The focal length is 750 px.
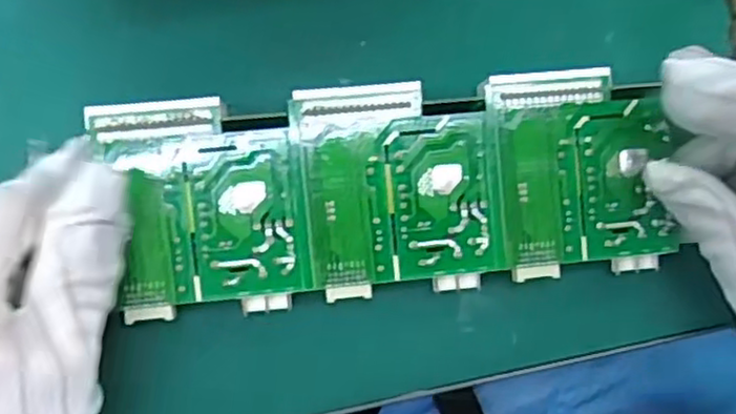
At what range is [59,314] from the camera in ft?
0.745

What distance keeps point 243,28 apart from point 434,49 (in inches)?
2.84

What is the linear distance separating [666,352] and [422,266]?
26.3 cm

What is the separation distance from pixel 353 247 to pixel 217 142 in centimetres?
6.0

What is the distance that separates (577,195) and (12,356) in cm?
19.4

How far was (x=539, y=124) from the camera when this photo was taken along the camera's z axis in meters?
0.271

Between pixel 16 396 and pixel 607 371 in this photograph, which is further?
pixel 607 371

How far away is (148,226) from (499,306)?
133mm

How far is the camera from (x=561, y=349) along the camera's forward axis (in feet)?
0.976

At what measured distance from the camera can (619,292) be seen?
0.290 m

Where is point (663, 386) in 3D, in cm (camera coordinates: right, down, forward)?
(18.1, 11.0, 44.6)

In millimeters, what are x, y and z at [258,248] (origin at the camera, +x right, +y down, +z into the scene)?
(-38, 15, 266)

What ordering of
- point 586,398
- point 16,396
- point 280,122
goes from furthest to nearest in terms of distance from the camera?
1. point 586,398
2. point 280,122
3. point 16,396

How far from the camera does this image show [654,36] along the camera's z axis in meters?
0.292

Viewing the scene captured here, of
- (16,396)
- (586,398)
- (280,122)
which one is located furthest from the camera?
(586,398)

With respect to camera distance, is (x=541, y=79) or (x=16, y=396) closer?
(x=16, y=396)

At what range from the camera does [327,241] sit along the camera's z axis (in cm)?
26.8

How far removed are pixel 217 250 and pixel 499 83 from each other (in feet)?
0.382

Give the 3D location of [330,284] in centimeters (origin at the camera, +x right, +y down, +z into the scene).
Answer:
(-1.3, 2.8, 26.8)

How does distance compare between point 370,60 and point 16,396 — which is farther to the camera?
point 370,60

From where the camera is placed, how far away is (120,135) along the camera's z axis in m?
0.262

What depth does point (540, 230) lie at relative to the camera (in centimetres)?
27.3

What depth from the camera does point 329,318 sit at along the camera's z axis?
0.276 metres
